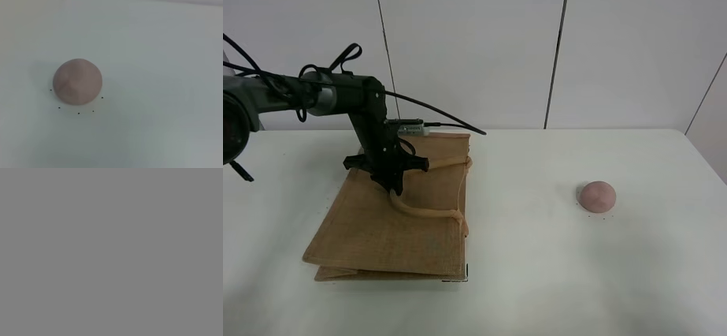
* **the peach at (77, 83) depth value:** 49 cm.
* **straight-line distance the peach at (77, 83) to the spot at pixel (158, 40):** 20 cm.
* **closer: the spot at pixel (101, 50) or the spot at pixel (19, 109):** The spot at pixel (19, 109).
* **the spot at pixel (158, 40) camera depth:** 63 cm.
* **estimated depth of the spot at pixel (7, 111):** 49 cm.
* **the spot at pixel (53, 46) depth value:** 59 cm.
